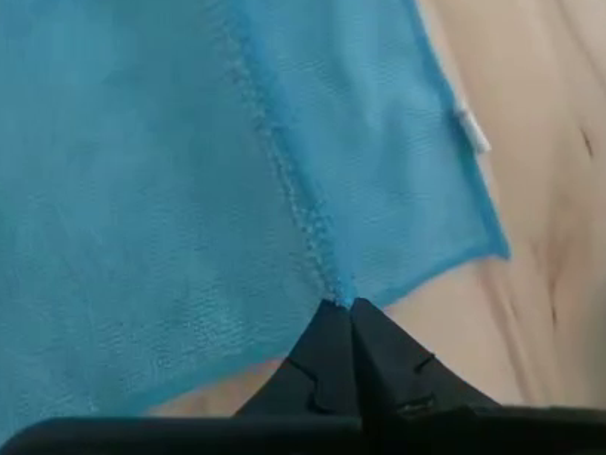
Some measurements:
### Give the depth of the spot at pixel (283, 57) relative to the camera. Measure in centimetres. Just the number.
17.9

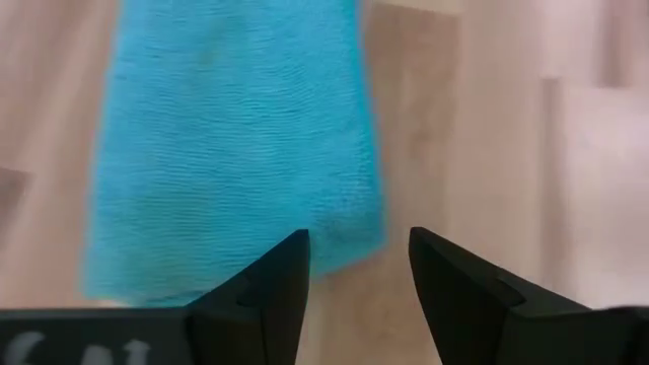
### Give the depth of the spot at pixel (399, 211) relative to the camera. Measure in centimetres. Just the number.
13.9

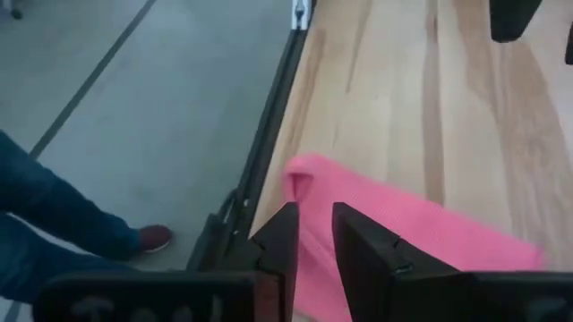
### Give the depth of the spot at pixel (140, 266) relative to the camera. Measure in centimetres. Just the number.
100.8

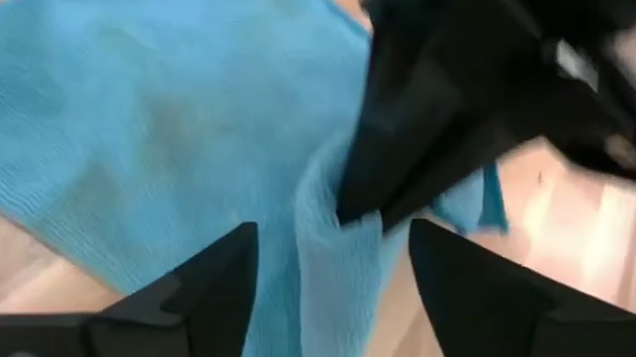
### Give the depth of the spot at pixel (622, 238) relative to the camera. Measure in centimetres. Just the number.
30.3

